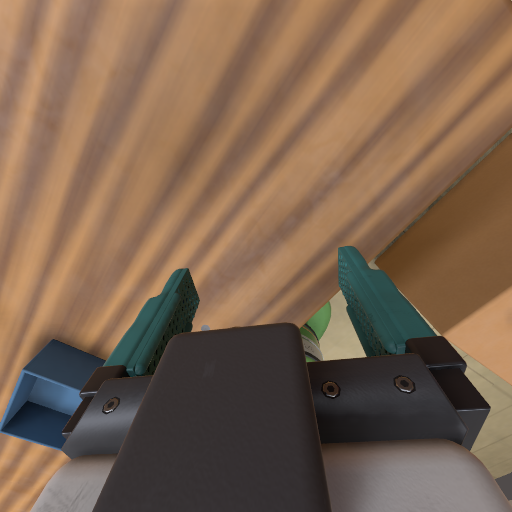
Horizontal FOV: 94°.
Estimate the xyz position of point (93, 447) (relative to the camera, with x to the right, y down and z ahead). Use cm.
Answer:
(-4.0, 4.7, 5.9)

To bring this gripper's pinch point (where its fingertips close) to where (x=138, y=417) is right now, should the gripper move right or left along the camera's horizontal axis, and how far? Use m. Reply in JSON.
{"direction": "left", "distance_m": 0.025}

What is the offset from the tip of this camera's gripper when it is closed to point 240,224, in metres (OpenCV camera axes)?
(-0.023, -0.050, 0.125)

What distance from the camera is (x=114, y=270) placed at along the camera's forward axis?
1.019 ft

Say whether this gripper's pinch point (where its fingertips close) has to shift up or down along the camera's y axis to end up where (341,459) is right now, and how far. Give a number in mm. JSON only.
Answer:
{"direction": "down", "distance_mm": 28}

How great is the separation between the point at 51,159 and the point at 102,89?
0.093 meters

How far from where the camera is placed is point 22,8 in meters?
0.198

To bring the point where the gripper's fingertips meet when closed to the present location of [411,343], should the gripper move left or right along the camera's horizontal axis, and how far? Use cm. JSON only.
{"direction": "right", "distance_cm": 4.5}

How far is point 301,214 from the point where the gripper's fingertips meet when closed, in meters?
0.142

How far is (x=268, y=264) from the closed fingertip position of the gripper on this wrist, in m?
0.149

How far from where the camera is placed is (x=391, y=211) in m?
0.275

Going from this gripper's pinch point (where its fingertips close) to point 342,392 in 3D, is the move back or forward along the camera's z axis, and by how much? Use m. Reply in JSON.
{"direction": "back", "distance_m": 0.098}

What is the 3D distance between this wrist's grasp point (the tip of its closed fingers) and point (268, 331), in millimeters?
105

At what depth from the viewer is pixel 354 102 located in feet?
0.746

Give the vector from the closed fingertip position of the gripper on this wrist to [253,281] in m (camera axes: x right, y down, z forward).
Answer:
(-0.009, 0.021, 0.160)

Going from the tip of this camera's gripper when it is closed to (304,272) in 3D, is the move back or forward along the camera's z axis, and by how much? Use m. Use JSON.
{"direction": "forward", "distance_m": 0.154}

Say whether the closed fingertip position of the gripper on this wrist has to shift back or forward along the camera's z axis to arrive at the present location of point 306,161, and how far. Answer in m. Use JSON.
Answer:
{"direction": "forward", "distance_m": 0.093}

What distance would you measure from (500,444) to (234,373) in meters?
3.145

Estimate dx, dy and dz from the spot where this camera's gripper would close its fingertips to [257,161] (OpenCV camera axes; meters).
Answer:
(-0.004, -0.112, 0.093)

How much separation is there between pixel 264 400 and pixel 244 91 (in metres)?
0.256
